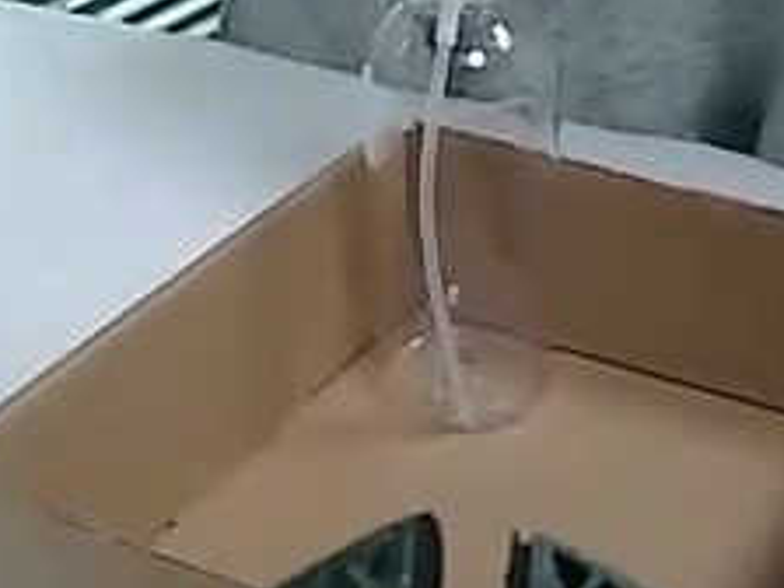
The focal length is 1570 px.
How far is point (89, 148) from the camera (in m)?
0.498
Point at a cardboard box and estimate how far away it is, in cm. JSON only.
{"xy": [761, 435], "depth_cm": 37.4}
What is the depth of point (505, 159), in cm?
34.7
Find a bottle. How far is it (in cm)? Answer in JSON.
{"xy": [463, 61], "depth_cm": 33.2}
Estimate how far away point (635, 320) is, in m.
0.379
